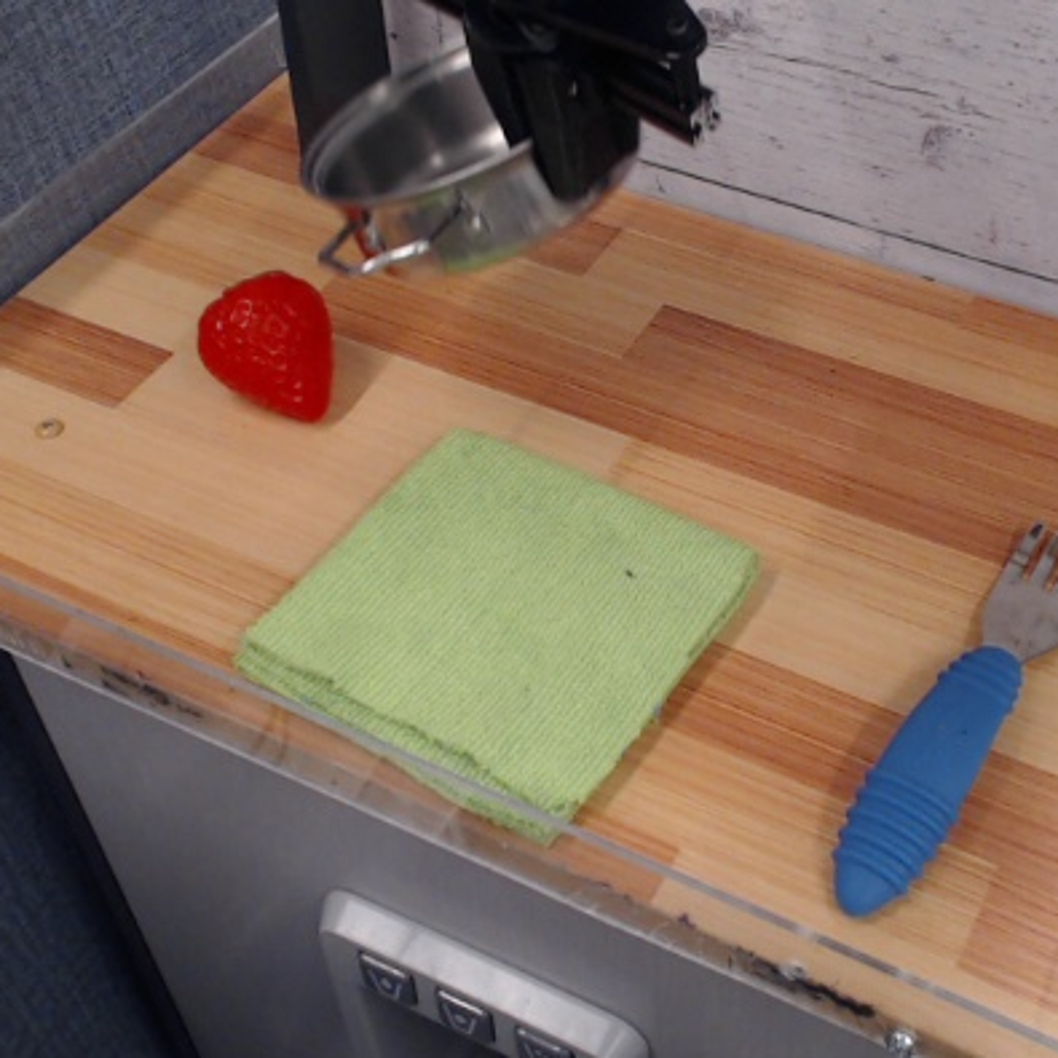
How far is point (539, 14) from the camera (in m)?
0.377
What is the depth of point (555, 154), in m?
0.416
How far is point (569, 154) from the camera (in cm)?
41.0
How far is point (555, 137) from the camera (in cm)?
40.8
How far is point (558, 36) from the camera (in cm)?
39.7
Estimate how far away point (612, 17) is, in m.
0.371
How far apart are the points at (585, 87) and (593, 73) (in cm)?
0.4
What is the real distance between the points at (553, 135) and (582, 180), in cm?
1.6
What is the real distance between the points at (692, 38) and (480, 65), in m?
0.070
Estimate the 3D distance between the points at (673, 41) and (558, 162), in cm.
6.5
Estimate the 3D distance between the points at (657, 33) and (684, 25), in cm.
0.6
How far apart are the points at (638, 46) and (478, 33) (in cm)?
5.4
